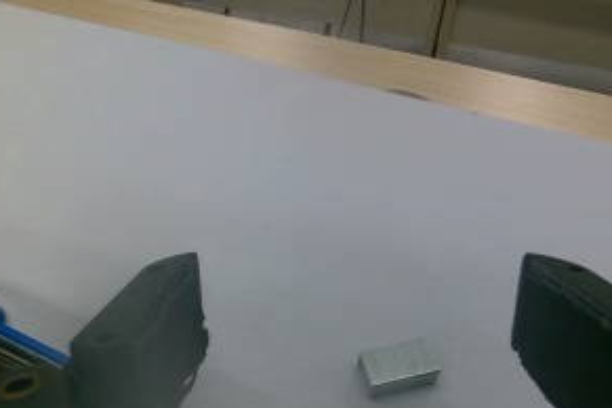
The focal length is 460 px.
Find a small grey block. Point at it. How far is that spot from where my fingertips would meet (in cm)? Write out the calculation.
Where the fingertips would meet: pixel (353, 278), depth: about 11.2 cm
Small grey block: pixel (400, 366), depth: about 14.8 cm
Ahead = object depth - fingertip depth = 14.8 - 11.2 = 3.6 cm
Right of the fingertips: about 1.8 cm
Down from the fingertips: about 3.1 cm
Total distance = sqrt(ahead^2 + right^2 + down^2) = sqrt(3.6^2 + 1.8^2 + 3.1^2) = 5.1 cm
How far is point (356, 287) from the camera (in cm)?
17.8
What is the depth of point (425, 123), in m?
0.26
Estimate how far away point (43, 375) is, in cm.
6.1
